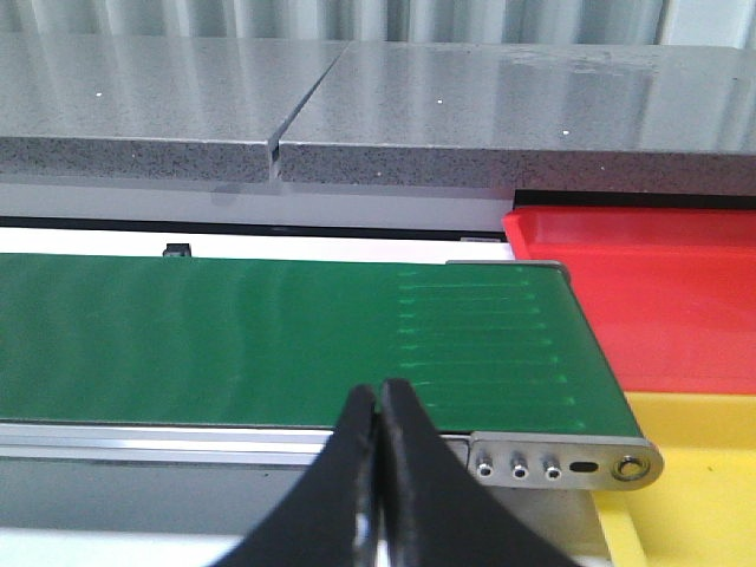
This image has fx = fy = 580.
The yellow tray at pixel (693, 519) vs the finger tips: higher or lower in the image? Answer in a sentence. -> In the image, the yellow tray at pixel (693, 519) appears lower than the finger tips.
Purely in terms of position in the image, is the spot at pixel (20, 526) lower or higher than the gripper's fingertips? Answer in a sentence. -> In the image, the spot at pixel (20, 526) appears lower than the gripper's fingertips.
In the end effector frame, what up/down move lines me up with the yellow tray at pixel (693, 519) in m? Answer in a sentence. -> On the wrist cam picture, the yellow tray is away from where the fingers aim, vertically, by 0.147m down.
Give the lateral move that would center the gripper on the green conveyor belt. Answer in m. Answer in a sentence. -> The left/right displacement of the green conveyor belt relative to the tool tip is 0.094m left.
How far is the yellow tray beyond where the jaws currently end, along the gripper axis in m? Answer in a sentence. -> Projected onto the approach axis, the distance from the fingertips to the yellow tray comes to 0.133m.
